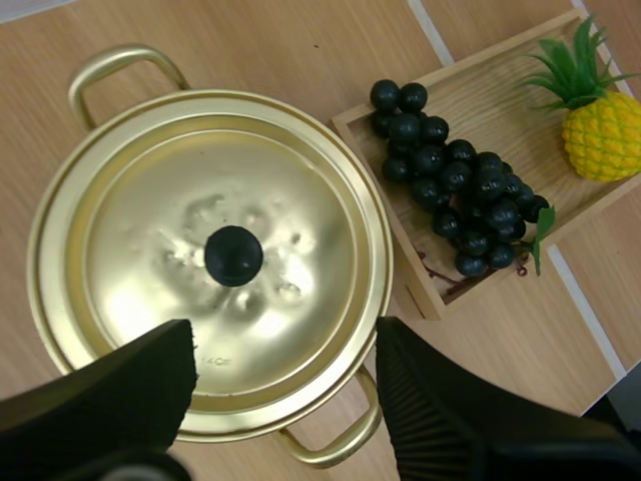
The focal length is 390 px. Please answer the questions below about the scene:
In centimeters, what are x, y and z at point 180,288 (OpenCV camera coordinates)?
(-6.9, 2.3, 18.3)

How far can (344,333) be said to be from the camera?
0.205m

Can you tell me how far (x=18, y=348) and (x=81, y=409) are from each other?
0.685 feet

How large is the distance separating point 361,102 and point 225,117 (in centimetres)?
13.6

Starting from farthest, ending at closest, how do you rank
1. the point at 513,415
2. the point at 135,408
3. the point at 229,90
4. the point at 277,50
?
the point at 277,50 → the point at 229,90 → the point at 135,408 → the point at 513,415

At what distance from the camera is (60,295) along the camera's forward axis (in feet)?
0.560

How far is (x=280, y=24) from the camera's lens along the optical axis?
291 mm

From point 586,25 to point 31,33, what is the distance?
15.05 inches

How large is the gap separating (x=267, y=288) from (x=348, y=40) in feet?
0.711

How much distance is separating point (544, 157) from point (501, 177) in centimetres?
11.6

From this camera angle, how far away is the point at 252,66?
28.2 centimetres

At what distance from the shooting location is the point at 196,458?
24.2 centimetres

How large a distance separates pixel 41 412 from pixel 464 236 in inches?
9.71

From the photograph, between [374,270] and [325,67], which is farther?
[325,67]

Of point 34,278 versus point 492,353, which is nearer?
point 34,278

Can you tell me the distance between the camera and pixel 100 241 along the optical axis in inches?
7.14

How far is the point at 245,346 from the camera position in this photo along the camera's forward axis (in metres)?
0.189

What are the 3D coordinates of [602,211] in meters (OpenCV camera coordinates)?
(0.249, -0.025, 0.350)

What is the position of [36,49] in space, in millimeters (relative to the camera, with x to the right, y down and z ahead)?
(-186, -121, 247)

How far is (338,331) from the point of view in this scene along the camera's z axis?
0.670ft

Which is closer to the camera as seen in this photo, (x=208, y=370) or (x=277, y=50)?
(x=208, y=370)

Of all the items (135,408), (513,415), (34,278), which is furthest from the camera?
(34,278)

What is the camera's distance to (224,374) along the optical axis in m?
0.187
